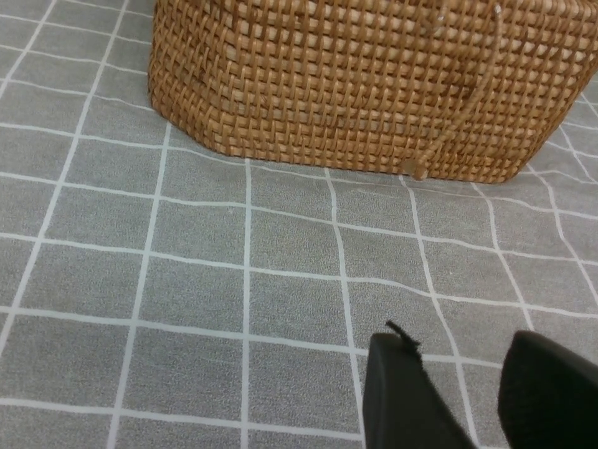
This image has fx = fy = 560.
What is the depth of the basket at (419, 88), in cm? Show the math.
Physical size ≈ 24.8 cm
Edges: (149, 91), (580, 91)
Size in pixels = 580 - 149 = 431 px
Depth = focal length * physical size / size in pixels = 560 * 24.8 / 431 = 32.2 cm
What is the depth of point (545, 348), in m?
0.105
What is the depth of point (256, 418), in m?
0.223
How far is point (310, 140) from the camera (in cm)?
32.6
